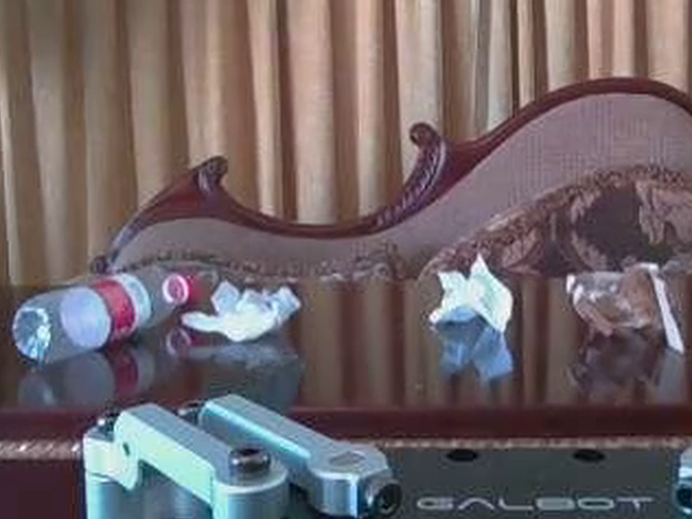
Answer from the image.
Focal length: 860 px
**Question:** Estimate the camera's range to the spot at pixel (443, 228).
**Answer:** 222.0 cm

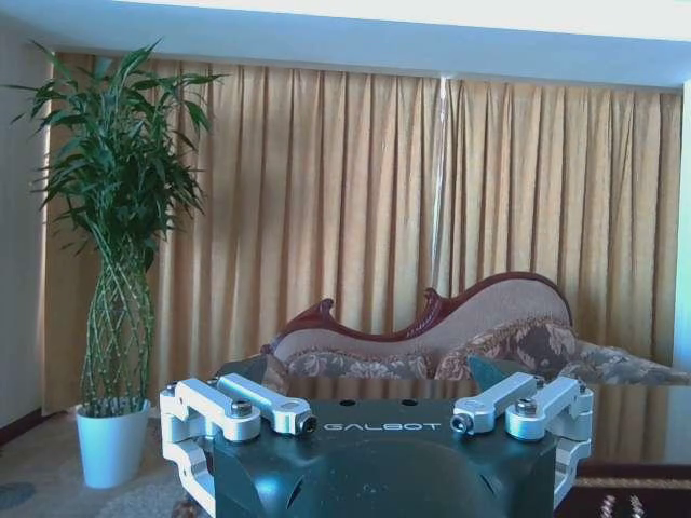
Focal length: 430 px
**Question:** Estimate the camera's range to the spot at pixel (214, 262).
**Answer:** 278.6 cm

